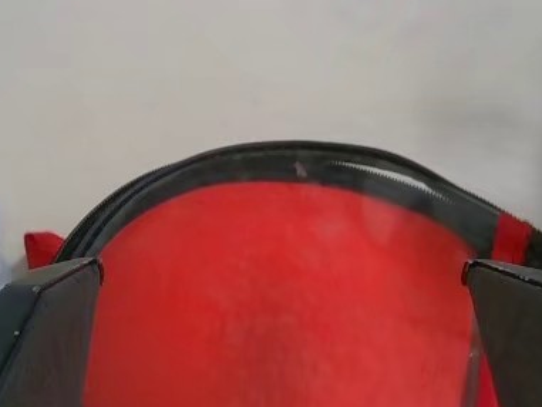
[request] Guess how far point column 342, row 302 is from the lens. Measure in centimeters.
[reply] 20.6
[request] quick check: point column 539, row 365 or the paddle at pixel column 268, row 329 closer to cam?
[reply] point column 539, row 365
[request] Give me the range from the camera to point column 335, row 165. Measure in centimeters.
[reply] 23.1
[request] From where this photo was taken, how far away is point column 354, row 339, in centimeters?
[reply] 19.8
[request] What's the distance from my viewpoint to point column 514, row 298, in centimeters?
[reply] 8.9
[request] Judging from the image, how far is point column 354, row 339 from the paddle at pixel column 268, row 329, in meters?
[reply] 0.031
